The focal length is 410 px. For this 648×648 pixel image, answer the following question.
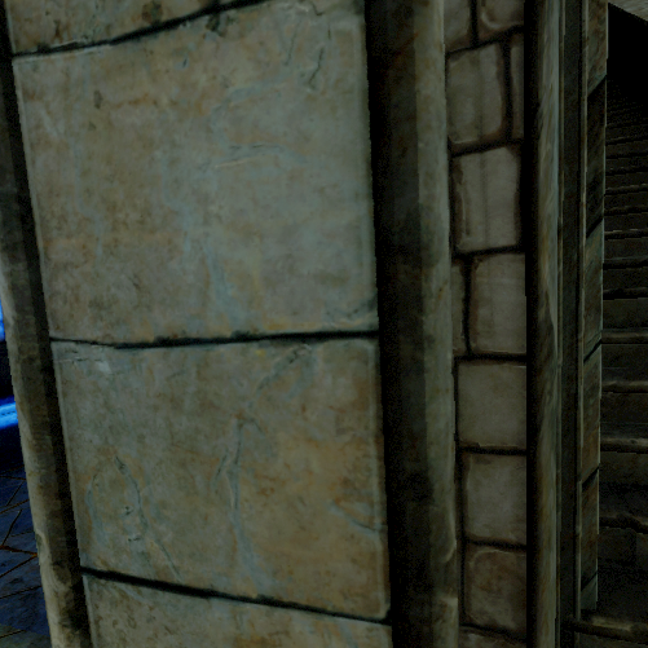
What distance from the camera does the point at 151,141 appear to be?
75cm

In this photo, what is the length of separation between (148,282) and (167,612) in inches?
26.0

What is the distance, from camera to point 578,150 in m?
1.31

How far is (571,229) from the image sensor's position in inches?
52.4

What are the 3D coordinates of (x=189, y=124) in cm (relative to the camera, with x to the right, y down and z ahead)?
(-22, -33, 72)

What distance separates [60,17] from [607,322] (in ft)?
9.86

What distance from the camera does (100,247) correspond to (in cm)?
81

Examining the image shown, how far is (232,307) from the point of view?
28.4 inches

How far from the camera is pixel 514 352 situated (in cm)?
128

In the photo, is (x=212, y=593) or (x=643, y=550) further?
(x=643, y=550)

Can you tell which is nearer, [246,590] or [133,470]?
[246,590]

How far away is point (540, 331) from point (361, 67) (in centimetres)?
94

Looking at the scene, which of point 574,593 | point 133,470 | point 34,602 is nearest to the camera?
point 133,470

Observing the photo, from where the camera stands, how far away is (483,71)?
4.16 ft

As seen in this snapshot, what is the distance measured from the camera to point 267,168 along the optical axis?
0.68 meters

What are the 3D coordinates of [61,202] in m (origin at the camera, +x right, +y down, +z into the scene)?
(-0.49, -0.23, 0.83)

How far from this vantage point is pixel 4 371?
6.45 meters

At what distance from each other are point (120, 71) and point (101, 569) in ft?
3.18

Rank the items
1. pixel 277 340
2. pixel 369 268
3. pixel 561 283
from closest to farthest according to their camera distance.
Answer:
pixel 369 268
pixel 277 340
pixel 561 283

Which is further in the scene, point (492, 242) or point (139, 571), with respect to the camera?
point (492, 242)

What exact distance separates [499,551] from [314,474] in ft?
3.41

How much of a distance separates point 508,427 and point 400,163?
3.43 feet

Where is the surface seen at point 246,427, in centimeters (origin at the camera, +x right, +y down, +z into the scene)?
(-13, 18, 73)
